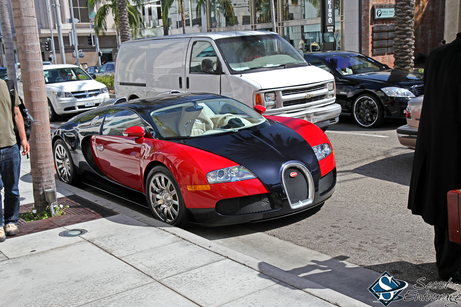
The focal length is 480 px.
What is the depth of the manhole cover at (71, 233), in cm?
476.2
